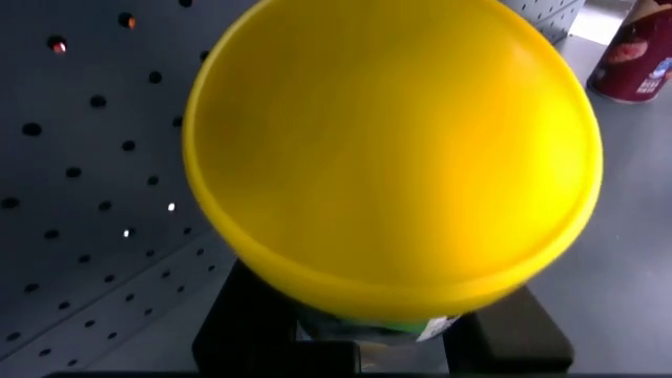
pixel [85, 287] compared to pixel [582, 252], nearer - pixel [85, 287]
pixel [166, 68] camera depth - 0.165 meters
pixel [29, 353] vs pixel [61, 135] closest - pixel [61, 135]
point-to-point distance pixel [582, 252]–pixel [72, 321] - 0.357 meters
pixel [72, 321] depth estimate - 0.213 meters
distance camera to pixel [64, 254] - 0.188 meters
